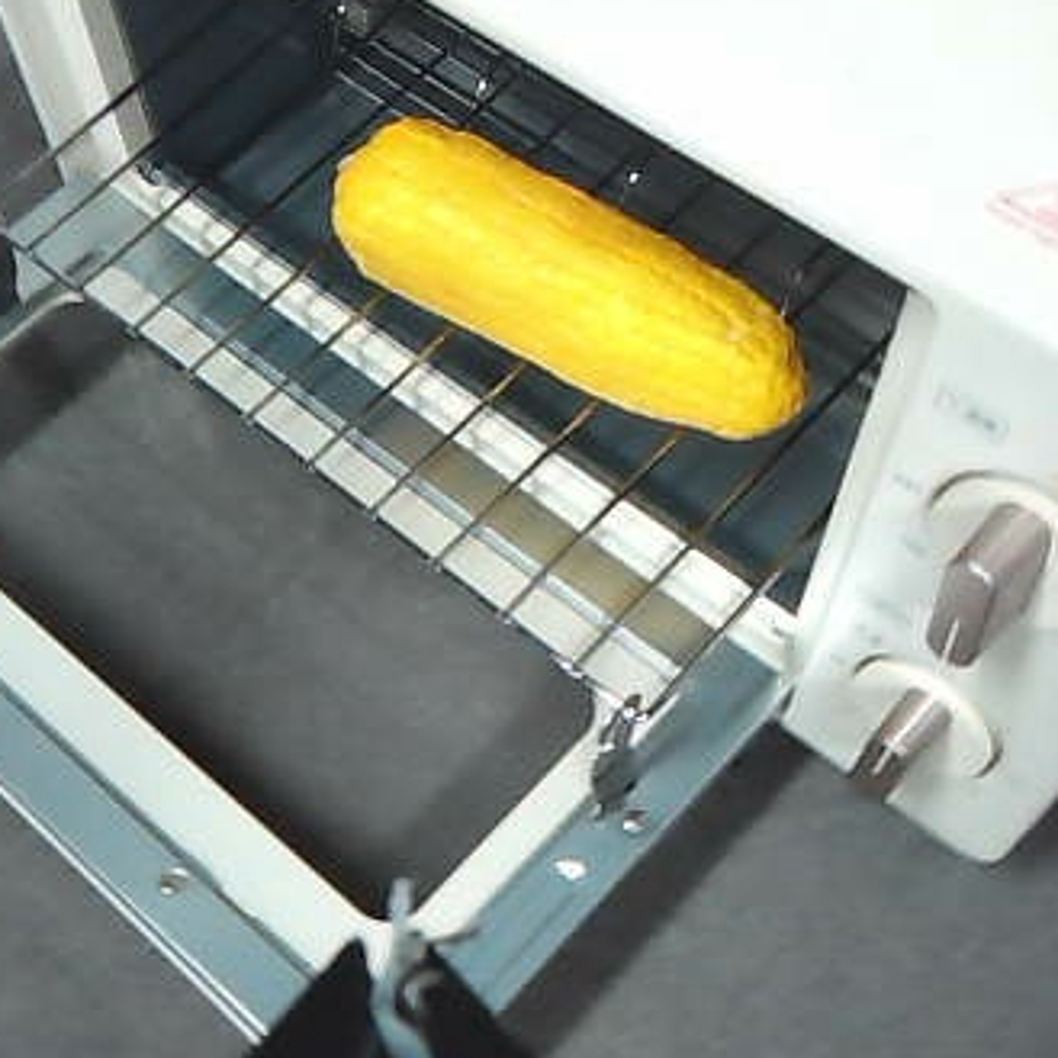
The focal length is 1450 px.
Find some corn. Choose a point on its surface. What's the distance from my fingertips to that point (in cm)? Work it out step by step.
Where the fingertips would meet: at (404, 1044), depth ≈ 12.3 cm
Corn: at (561, 268), depth ≈ 35.6 cm
Ahead = object depth - fingertip depth = 35.6 - 12.3 = 23.3 cm
Right of the fingertips ≈ 4.0 cm
Down from the fingertips ≈ -13.5 cm
Straight-line distance = sqrt(ahead^2 + right^2 + down^2) = sqrt(23.3^2 + 4.0^2 + (-13.5)^2) = 27.2 cm
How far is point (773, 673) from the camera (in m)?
0.384
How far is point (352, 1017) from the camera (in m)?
0.111
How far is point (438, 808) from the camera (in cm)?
42.9
